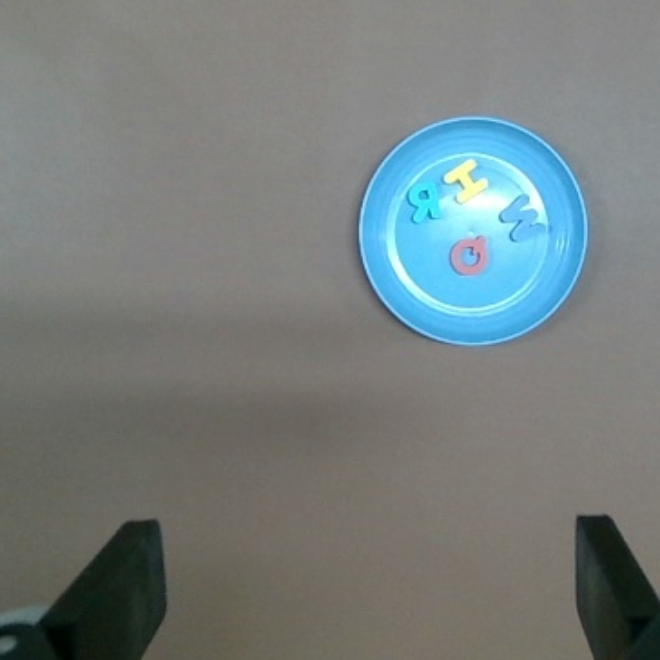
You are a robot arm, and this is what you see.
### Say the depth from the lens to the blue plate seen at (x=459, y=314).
24.7 inches

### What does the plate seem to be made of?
Plastic

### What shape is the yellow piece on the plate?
The letter H

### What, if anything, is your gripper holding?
Nothing

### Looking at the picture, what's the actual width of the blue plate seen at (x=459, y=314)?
7.9 inches

